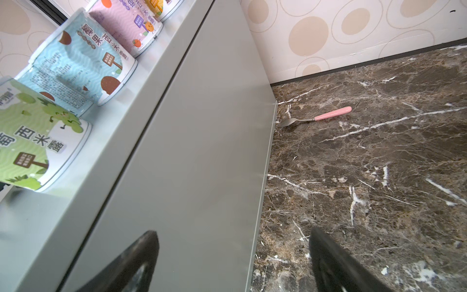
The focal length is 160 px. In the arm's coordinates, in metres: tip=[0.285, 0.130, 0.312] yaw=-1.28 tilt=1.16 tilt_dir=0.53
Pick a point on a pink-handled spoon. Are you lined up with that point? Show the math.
Pink-handled spoon: pixel (328, 116)
Where the gripper would land if lowered straight down: (307, 260)
Error right in the image ~ 0.129 m
Error up in the image ~ 0.287 m
Image right, in the arm's axes = (cos(yaw), sin(yaw)) = (cos(-1.28), sin(-1.28)) = (0.287, -0.958)
Image up, in the arm's axes = (-sin(yaw), cos(yaw)) = (0.958, 0.287)
Move = error right * image right + error up * image up = 0.129 * (0.287, -0.958) + 0.287 * (0.958, 0.287) = (0.312, -0.041) m
New position = tip + move = (0.285, 0.130) + (0.312, -0.041) = (0.597, 0.089) m
Length of the move = sqrt(0.312**2 + (-0.041)**2) = 0.315 m
Lined up (within 0.02 m)? 0.315 >= 0.02, so no
